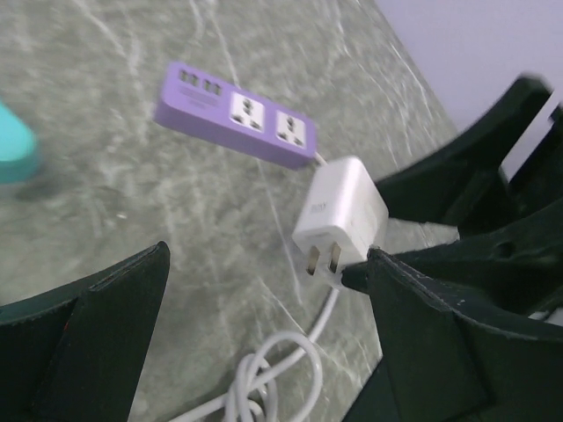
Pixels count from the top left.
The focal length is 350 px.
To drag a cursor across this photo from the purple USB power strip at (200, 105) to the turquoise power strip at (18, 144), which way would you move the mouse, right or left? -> Left.
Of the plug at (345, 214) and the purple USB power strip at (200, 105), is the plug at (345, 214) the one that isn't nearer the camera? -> No.
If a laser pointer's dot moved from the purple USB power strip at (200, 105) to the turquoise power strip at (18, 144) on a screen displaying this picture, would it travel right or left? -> Left.
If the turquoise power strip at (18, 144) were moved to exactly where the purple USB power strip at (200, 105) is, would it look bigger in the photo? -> No.
